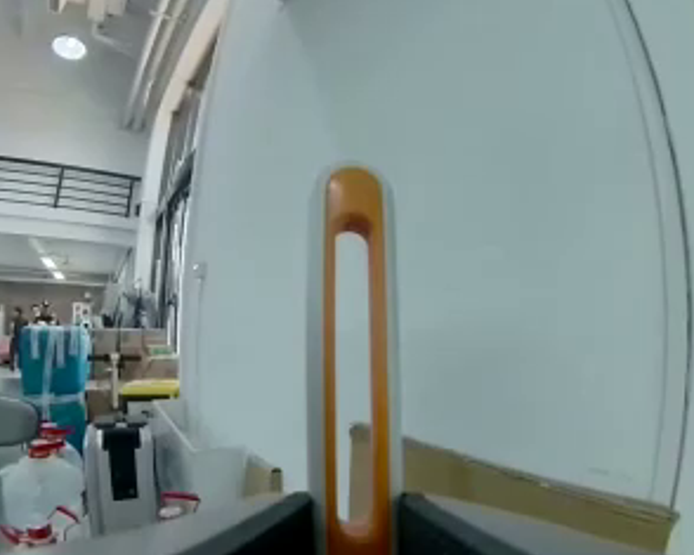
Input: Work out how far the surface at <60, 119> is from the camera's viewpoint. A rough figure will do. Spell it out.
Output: one hundred eighty-two inches
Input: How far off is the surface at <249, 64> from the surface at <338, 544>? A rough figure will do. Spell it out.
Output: eighty-two inches
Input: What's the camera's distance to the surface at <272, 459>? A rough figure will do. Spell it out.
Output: forty inches
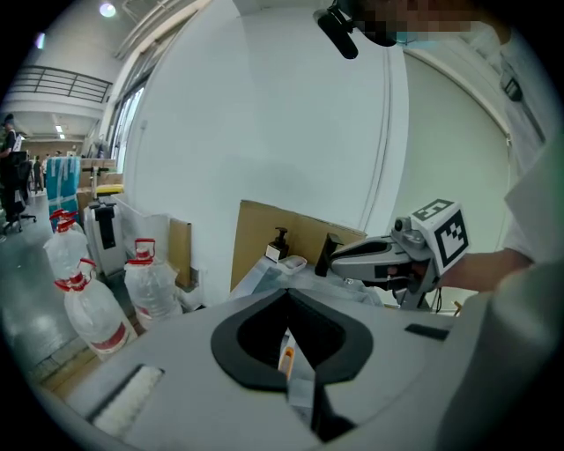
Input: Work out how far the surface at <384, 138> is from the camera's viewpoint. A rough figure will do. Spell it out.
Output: eighteen inches
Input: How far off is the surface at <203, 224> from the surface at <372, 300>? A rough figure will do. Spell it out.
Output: thirty-seven inches
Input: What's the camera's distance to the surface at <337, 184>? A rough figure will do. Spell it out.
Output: twenty-one inches
